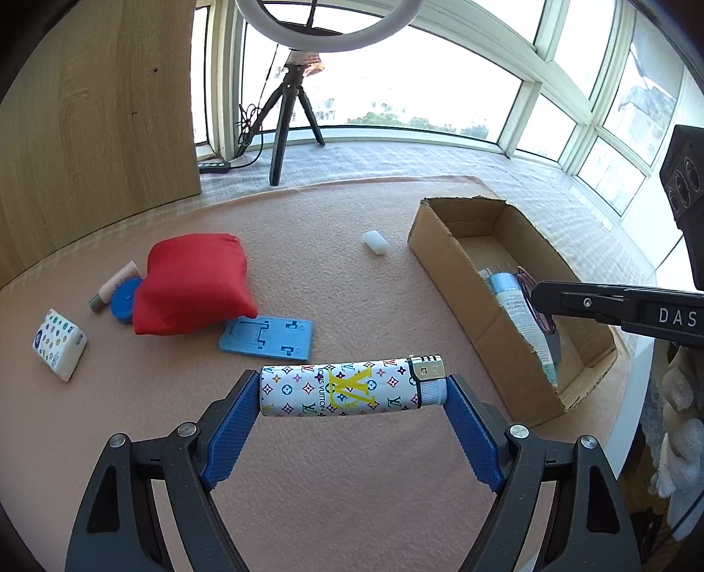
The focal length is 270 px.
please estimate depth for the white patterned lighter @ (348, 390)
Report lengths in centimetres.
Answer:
10.0
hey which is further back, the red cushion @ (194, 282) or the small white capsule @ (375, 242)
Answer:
small white capsule
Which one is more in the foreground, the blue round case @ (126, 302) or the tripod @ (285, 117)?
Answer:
blue round case
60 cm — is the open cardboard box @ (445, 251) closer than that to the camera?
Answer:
yes
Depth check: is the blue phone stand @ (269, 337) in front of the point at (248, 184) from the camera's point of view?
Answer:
yes
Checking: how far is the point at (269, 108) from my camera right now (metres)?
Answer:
0.338
